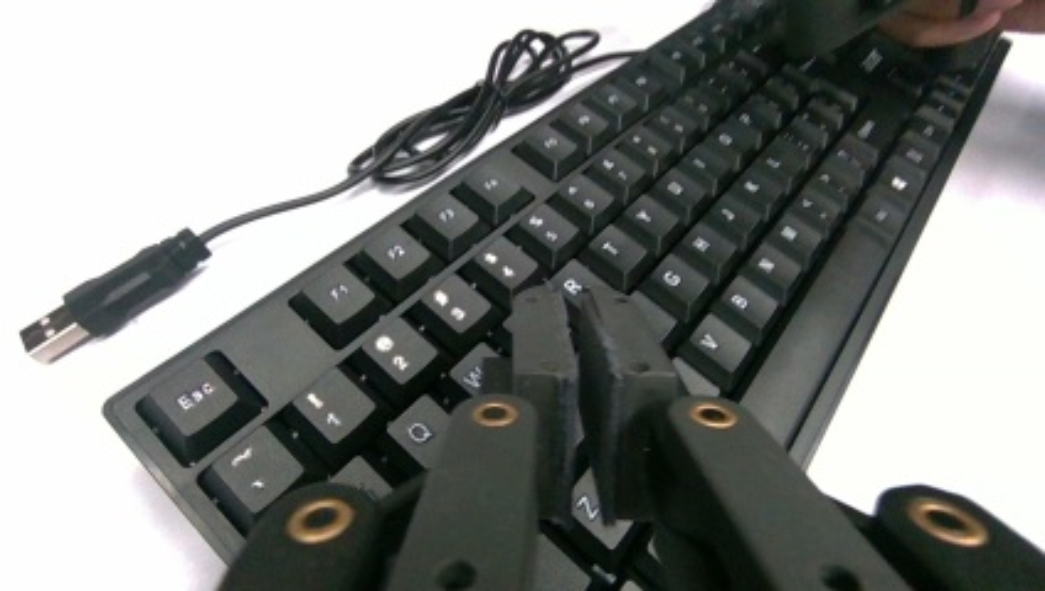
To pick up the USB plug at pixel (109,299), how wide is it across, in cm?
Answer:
1.3 cm.
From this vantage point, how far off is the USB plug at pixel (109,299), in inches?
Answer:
5.3 in.
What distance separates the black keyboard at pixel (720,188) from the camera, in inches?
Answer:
7.3 in.
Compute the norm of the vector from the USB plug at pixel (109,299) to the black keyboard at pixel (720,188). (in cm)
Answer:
18.4 cm.
